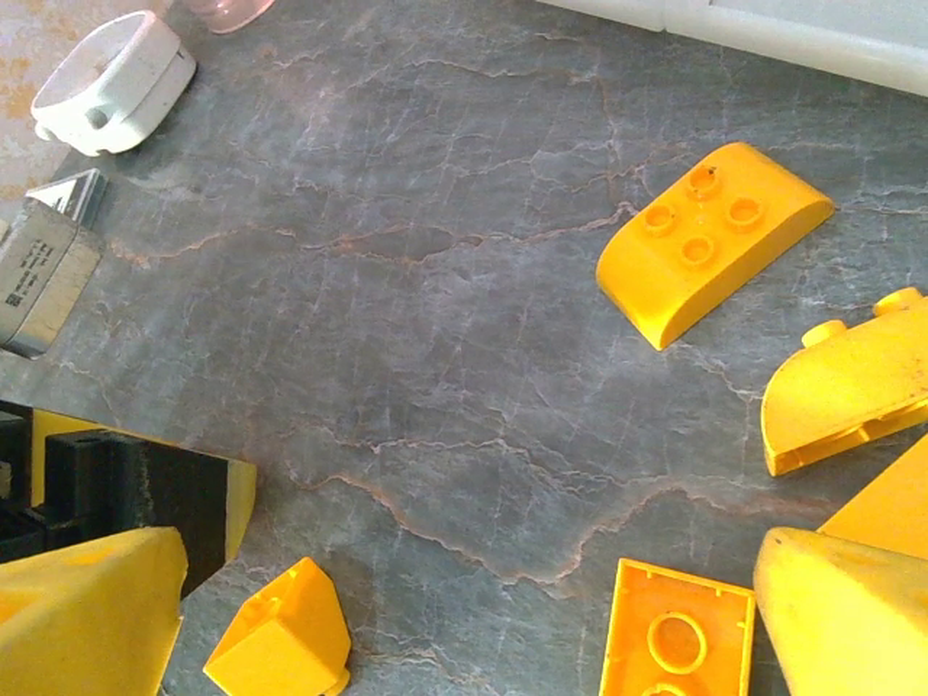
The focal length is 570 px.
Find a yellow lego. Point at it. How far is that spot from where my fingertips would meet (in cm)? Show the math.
Where the fingertips would meet: at (472, 556), depth ≈ 9.3 cm
Yellow lego: at (740, 209), depth ≈ 15.6 cm
Ahead = object depth − fingertip depth = 15.6 − 9.3 = 6.3 cm
Right of the fingertips ≈ 7.4 cm
Down from the fingertips ≈ -7.2 cm
Distance = √(ahead² + right² + down²) = √(6.3² + 7.4² + (-7.2)²) = 12.1 cm
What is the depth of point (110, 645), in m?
0.07
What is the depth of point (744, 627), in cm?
12.9
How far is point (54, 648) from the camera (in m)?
0.07
